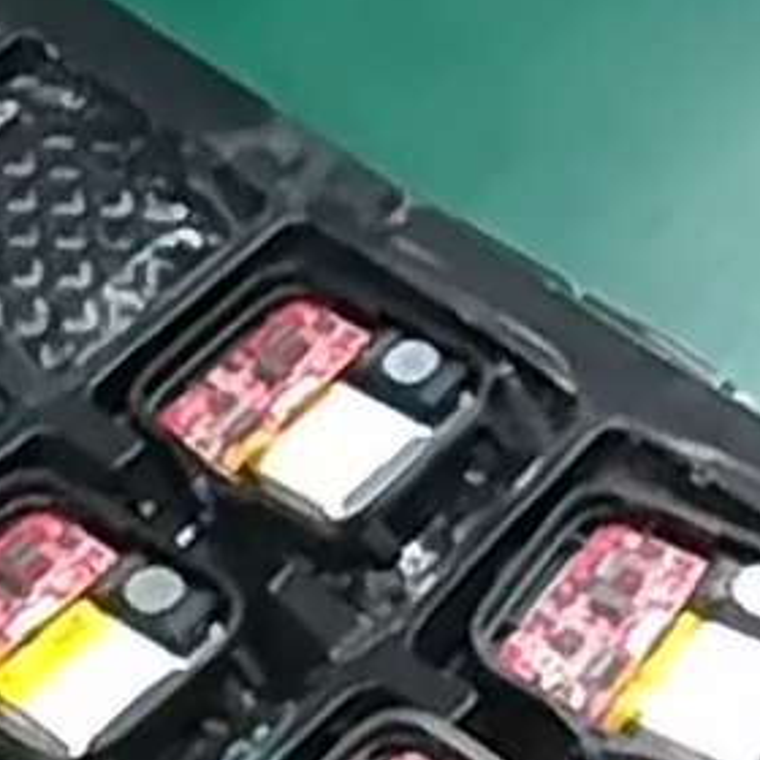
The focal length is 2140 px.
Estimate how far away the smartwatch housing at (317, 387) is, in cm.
28.6
